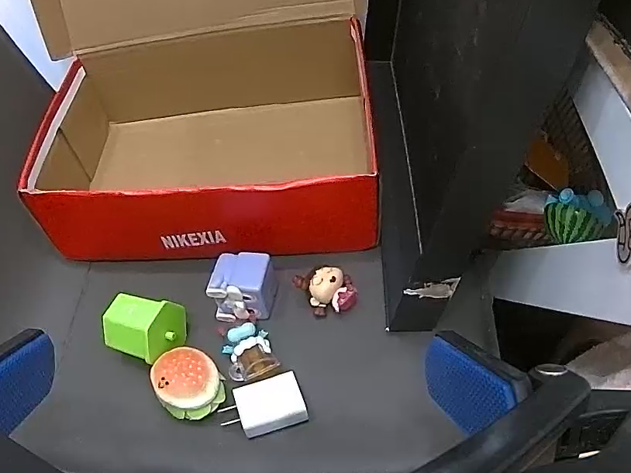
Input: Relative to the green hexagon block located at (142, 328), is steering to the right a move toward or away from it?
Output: Away from.
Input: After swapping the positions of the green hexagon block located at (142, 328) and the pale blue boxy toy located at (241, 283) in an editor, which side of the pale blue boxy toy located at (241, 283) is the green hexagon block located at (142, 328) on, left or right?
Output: Right.
